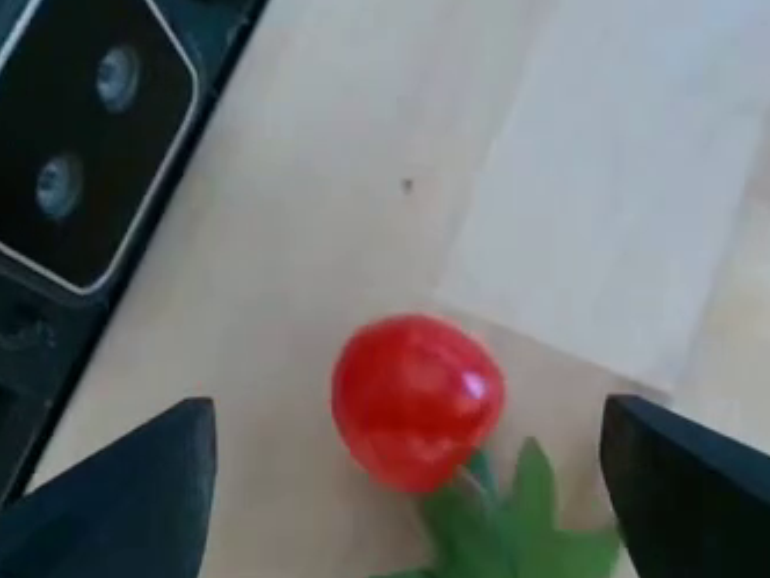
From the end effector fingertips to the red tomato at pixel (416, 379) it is 7 millimetres.
